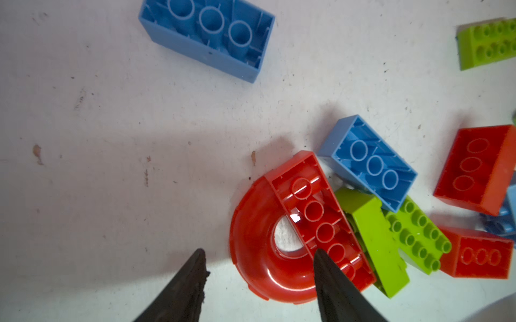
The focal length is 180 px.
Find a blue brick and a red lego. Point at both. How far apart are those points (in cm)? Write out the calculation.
Blue brick: pixel (355, 152), depth ≈ 12.4 cm
Red lego: pixel (293, 191), depth ≈ 11.1 cm
Offset across the image ≈ 5.1 cm
Depth offset = 12.4 − 11.1 = 1.3 cm
Distance = √(offset across the image² + depth offset²) = √(5.1² + 1.3²) = 5.3 cm
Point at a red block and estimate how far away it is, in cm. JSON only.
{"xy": [466, 188], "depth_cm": 14.6}
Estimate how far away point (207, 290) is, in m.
0.12
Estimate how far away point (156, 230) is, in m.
0.12
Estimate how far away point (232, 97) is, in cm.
12.1
